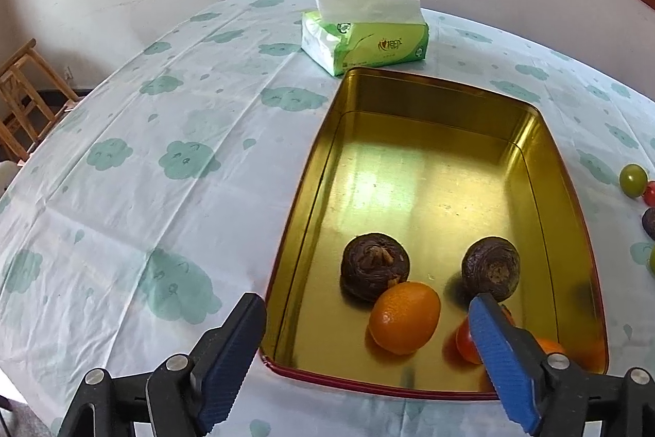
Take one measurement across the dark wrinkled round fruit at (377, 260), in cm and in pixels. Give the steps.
Real size ≈ 4.1 cm
Endpoints: (341, 286), (400, 245)
Size in pixels = sqrt((400 - 341)^2 + (286 - 245)^2) = 72 px
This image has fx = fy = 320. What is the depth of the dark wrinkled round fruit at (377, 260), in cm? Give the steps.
Depth = focal length * real size / size in pixels = 320 * 4.1 / 72 = 18.2 cm
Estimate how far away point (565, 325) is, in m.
0.166
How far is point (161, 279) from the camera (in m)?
0.173
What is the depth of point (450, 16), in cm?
50.8
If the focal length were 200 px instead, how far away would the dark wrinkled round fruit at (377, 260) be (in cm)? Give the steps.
Depth = focal length * real size / size in pixels = 200 * 4.1 / 72 = 11.4 cm
